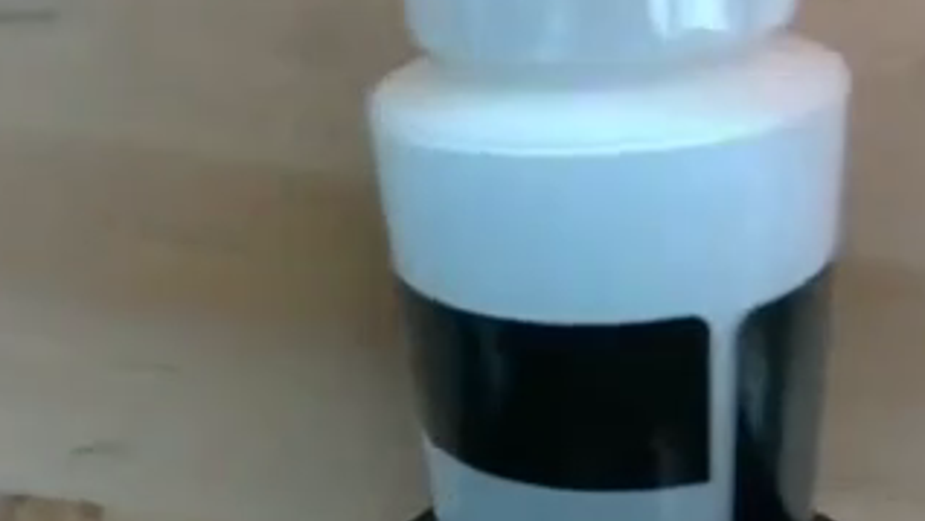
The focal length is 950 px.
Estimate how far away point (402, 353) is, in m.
0.10
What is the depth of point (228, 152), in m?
0.09
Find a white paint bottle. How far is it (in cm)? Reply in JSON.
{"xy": [606, 138], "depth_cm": 5.4}
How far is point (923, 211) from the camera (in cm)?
9.1
